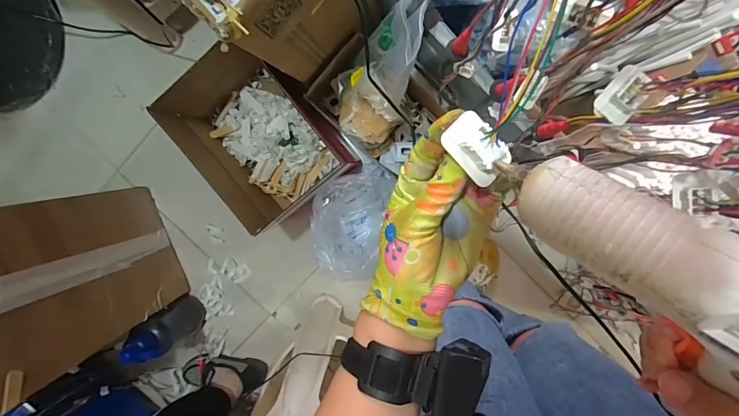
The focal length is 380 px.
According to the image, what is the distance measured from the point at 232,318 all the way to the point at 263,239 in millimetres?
278

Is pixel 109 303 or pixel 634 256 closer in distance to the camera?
pixel 634 256

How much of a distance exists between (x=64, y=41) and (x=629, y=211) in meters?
1.451

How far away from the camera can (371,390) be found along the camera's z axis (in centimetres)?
25.9

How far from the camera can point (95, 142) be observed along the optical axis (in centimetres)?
114.5

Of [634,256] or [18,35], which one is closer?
[634,256]

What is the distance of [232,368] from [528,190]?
1105 mm

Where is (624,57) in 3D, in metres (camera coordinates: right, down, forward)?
(0.491, -0.290, 0.727)

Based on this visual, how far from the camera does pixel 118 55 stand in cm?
106.2

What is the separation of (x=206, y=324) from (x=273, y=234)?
0.351m

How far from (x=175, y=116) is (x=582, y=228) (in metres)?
0.961

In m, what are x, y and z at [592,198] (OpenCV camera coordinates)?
(0.102, -0.004, 0.173)

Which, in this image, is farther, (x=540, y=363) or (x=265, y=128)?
(x=265, y=128)

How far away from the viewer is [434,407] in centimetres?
26.1

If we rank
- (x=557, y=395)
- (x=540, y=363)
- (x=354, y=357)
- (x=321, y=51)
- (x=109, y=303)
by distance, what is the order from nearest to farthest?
(x=354, y=357) → (x=557, y=395) → (x=540, y=363) → (x=321, y=51) → (x=109, y=303)

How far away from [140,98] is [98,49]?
0.526ft

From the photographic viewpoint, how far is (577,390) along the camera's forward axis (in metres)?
0.460

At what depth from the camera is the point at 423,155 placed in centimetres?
26.2

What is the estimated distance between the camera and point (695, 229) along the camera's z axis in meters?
0.153

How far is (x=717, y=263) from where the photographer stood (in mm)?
144

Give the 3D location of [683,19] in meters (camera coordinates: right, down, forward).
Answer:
(0.522, -0.313, 0.627)

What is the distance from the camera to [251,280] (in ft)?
3.596

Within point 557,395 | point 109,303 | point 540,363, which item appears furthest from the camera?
point 109,303
